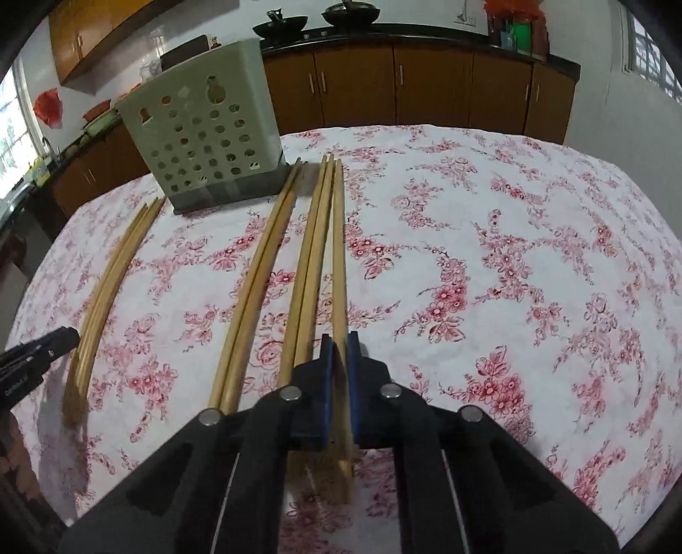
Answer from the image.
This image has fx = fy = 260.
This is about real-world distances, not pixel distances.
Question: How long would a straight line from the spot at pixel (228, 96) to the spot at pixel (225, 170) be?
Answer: 73 millimeters

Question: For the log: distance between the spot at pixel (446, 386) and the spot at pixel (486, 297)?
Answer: 61 millimeters

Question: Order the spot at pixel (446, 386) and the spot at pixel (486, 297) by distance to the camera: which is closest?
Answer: The spot at pixel (446, 386)

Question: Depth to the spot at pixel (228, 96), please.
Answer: 150 millimeters

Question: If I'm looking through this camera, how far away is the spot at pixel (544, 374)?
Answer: 103 millimeters

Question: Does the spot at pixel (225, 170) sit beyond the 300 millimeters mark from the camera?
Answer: Nope

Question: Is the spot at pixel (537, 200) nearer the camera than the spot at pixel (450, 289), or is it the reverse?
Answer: The spot at pixel (450, 289)

